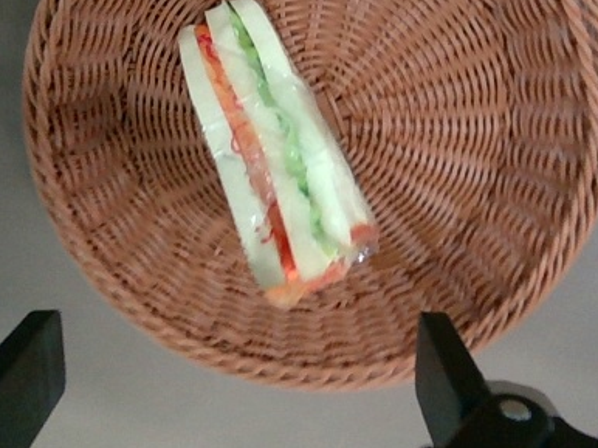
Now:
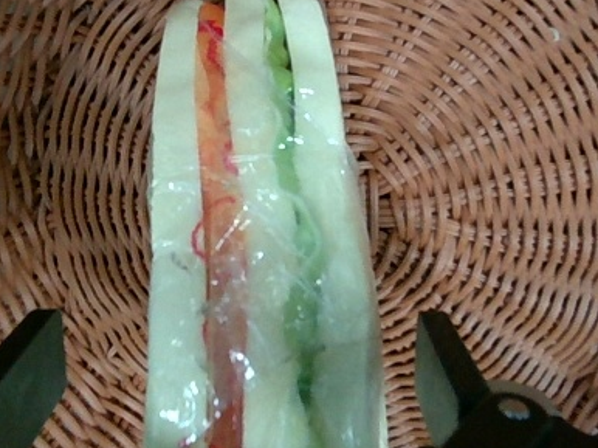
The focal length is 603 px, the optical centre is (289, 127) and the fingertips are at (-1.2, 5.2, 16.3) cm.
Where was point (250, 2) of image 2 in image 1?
[220, 17]
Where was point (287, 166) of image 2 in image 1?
[266, 95]
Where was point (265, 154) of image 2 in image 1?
[253, 93]
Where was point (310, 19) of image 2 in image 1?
[256, 15]
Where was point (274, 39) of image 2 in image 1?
[240, 32]
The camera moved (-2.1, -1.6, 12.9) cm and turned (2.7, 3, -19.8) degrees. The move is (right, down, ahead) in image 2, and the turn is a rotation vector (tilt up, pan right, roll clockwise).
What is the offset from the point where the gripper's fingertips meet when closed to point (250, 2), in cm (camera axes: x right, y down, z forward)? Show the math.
Match in image 1: (220, 17)
Lens distortion: small, but the parallax is too slight for a reliable depth
Depth: about 17.2 cm
Right of the camera = (x - centre x) * depth / focal length = (250 - 289) * 17.2 / 603 = -1.1 cm
Down from the camera = (y - centre y) * depth / focal length = (2 - 127) * 17.2 / 603 = -3.6 cm
Offset = (right, down, depth) - fingertips = (-1.1, -3.6, 17.2) - (-1.2, 5.2, 16.3) = (0.1, -8.8, 0.9) cm
Between the fingers? no
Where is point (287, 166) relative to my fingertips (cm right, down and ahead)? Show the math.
Match in image 1: (266, 95)
Lens distortion: small
Without the rotation = (266, 95) rotated by (-2.7, -3, 19.8) degrees = (242, 112)
Parallax in y = 112 - 166 = -54 px
Pixels from centre = 112 - 127 = -15 px
Depth = (focal length * move down - pixels from centre * move ahead) / parallax = (603 * (-1.6) - (-15) * 12.9) / (-54) = (-964.8 - (-193.5)) / (-54) = -771.3 / (-54) = 14.3 cm
Right of the camera = (x - centre x) * depth / focal length = (287 - 289) * 14.3 / 603 = 0.0 cm
Down from the camera = (y - centre y) * depth / focal length = (166 - 127) * 14.3 / 603 = 0.9 cm
Offset = (right, down, depth) - fingertips = (0.0, 0.9, 14.3) - (-1.2, 5.2, 16.3) = (1.2, -4.3, -2.0) cm
Between the fingers? no
